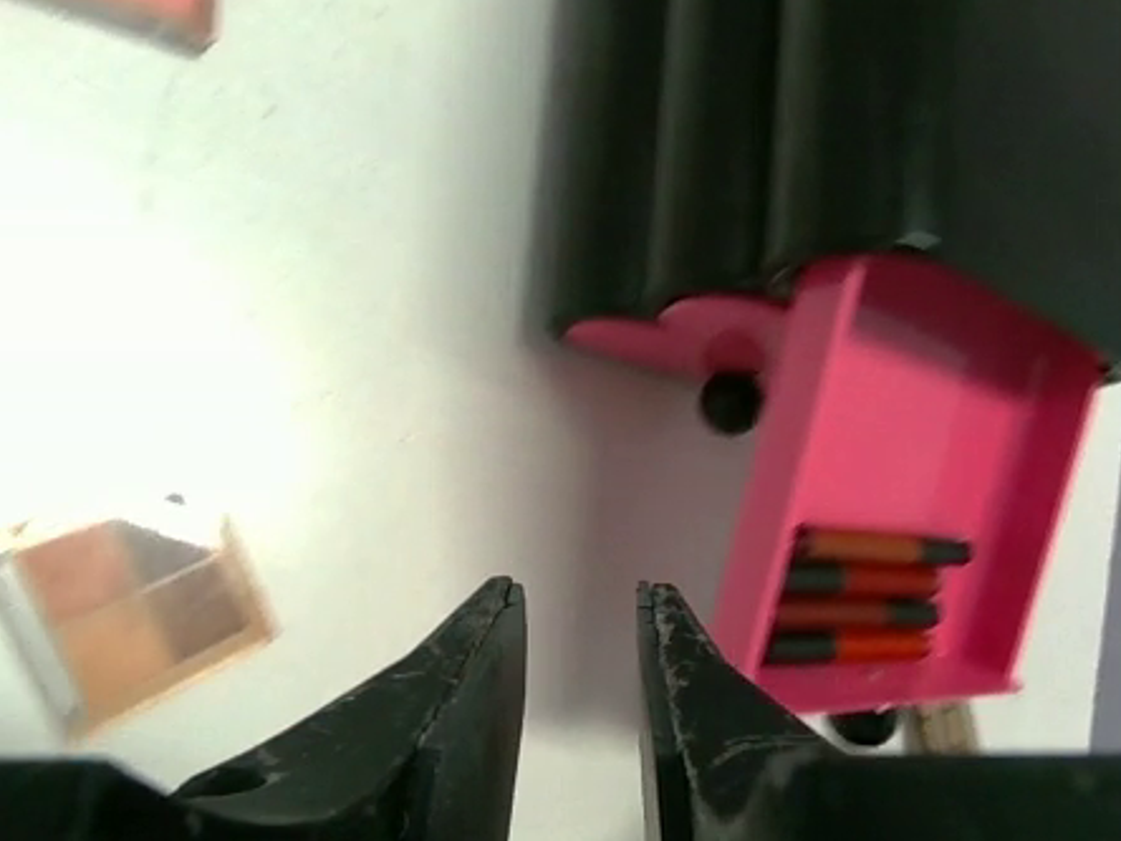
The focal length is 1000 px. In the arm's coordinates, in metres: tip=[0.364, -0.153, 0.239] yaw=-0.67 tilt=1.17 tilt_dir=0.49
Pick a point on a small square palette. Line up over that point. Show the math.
Small square palette: at (124, 607)
Going straight down, the gripper lands at: (120, 603)
Error right in the image ≈ 0.001 m
Error up in the image ≈ -0.002 m
Image right, in the arm's axes = (cos(yaw), sin(yaw)) = (cos(-0.67), sin(-0.67)) = (0.784, -0.621)
Image up, in the arm's axes = (-sin(yaw), cos(yaw)) = (0.621, 0.784)
Move = error right · image right + error up · image up = 0.001 · (0.784, -0.621) + (-0.002) · (0.621, 0.784) = (0.000, -0.002) m
Goal = tip + move = (0.364, -0.153) + (0.000, -0.002) = (0.364, -0.155) m
Distance to move = √(0.000² + (-0.002)²) = 0.002 m
Lined up to begin with (within 0.02 m)? 0.002 < 0.02, so yes
